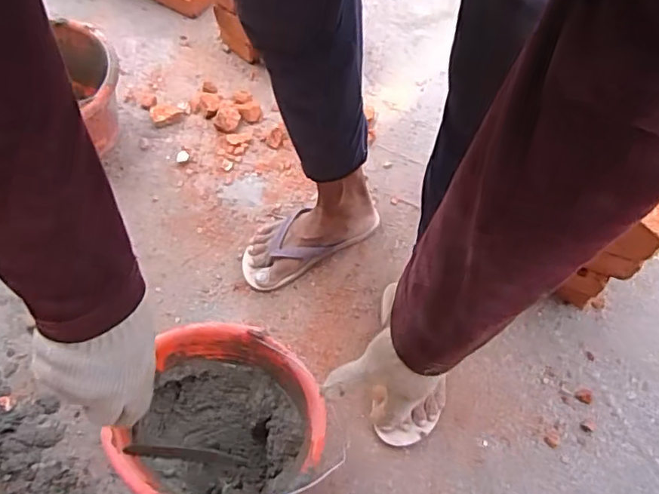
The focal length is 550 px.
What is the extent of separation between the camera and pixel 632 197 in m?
0.272

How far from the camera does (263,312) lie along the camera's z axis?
857 millimetres

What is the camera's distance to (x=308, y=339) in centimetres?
83.7

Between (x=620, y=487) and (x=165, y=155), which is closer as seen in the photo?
(x=620, y=487)

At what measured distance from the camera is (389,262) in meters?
0.913

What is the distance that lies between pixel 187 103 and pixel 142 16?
29.6cm

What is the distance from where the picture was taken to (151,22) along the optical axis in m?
1.210

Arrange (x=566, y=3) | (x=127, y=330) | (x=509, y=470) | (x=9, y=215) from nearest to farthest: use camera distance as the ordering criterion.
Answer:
1. (x=566, y=3)
2. (x=9, y=215)
3. (x=127, y=330)
4. (x=509, y=470)

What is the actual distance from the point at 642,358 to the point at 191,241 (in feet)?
2.459

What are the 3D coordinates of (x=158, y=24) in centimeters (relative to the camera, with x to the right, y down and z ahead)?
(-37.4, -48.4, 121.1)

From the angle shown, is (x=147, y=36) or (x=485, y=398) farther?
(x=147, y=36)

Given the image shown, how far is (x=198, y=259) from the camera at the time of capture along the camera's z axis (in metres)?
0.909

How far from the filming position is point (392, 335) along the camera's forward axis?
0.446 meters

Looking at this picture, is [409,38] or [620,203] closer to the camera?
[620,203]

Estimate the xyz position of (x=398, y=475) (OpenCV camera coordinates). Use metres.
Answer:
(0.095, 0.316, 0.737)

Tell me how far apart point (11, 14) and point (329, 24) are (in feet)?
1.181

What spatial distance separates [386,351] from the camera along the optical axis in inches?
17.52

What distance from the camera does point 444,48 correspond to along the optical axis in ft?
3.866

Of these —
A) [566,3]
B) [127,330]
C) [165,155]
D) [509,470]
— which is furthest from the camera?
[165,155]

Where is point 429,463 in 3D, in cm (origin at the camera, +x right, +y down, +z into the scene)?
(14.0, 30.3, 74.8)

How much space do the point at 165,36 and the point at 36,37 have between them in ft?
3.246

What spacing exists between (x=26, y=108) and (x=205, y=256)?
2.064ft

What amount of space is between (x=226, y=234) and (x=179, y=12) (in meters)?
0.593
